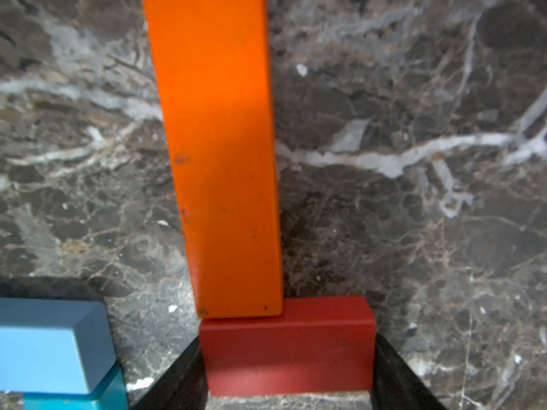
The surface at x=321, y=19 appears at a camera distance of 2.6 inches.
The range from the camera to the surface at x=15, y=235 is 3.6 inches.
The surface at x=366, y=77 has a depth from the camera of 2.8 inches.
